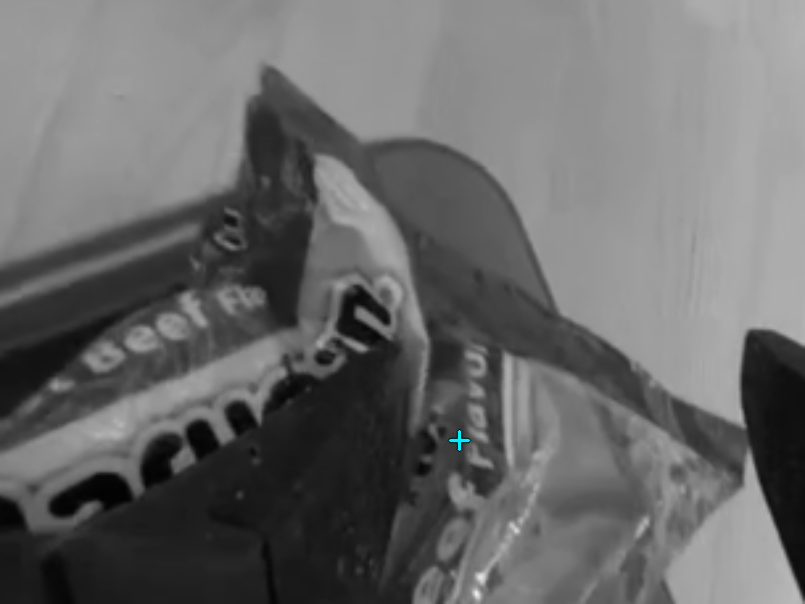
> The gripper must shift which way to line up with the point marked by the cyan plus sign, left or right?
left
